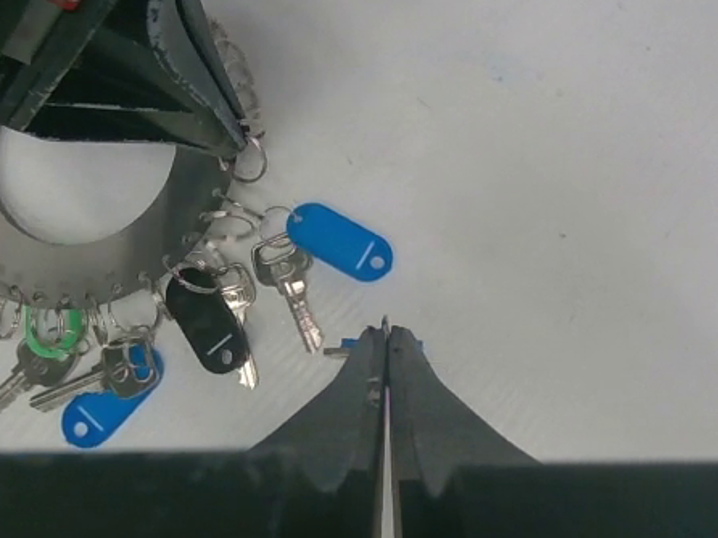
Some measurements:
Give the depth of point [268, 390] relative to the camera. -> Looks like 10.2in.
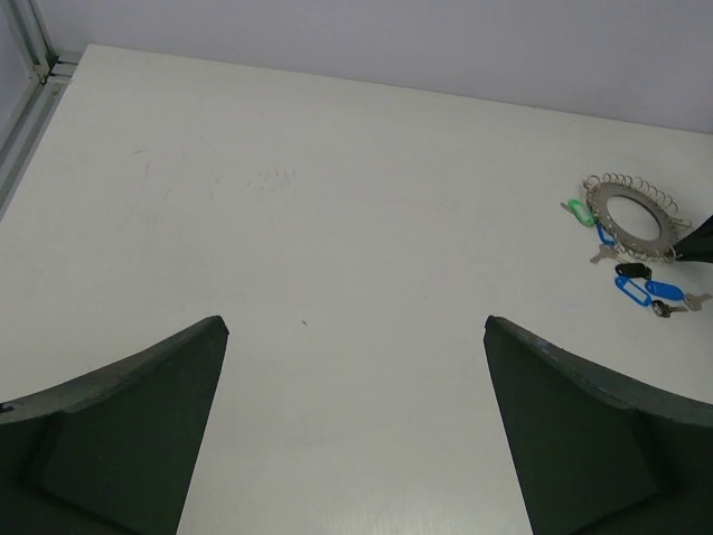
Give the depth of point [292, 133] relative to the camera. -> Looks like 22.7in.
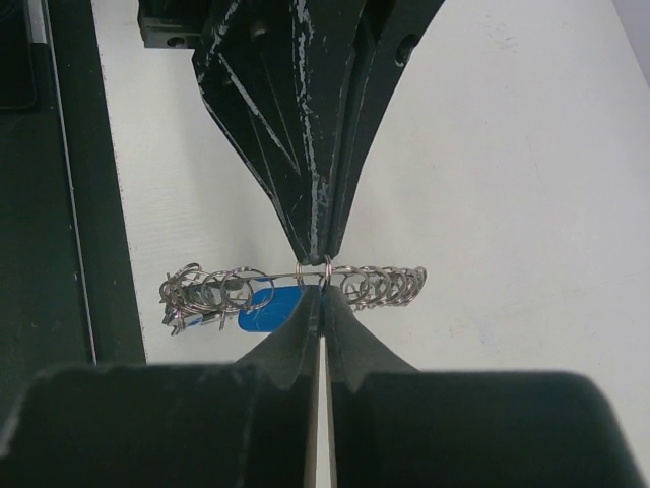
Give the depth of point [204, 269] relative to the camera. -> Looks like 13.0in.
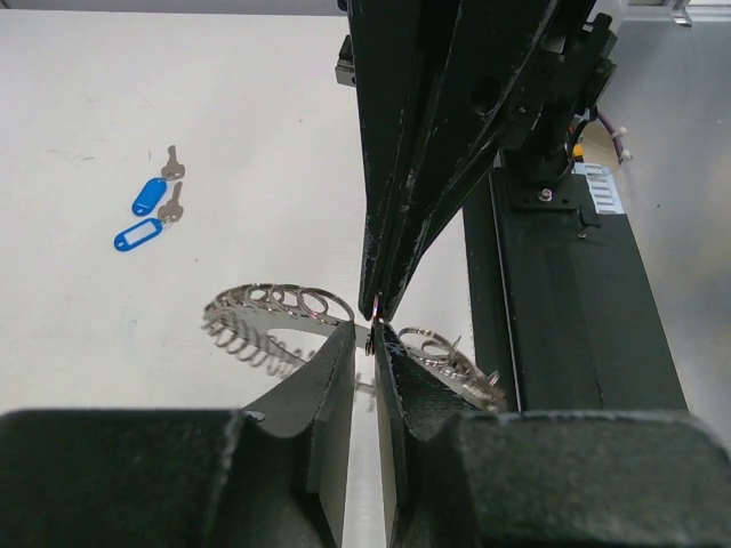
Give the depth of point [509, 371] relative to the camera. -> Looks like 14.9in.
